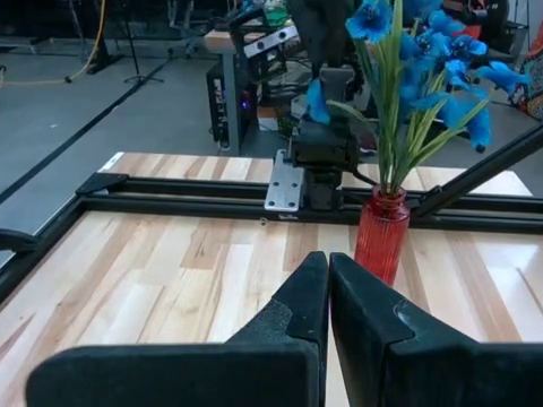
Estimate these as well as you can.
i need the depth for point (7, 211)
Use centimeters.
Depth: 199cm.
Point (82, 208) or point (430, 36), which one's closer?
The nearer one is point (430, 36).
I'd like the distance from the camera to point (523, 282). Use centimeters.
Depth: 43cm.
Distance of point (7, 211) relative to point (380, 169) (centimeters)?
Approximately 222cm.
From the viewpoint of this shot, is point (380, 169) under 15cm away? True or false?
false
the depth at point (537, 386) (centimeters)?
The depth is 3cm.
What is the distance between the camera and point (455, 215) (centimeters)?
It's 52cm away.
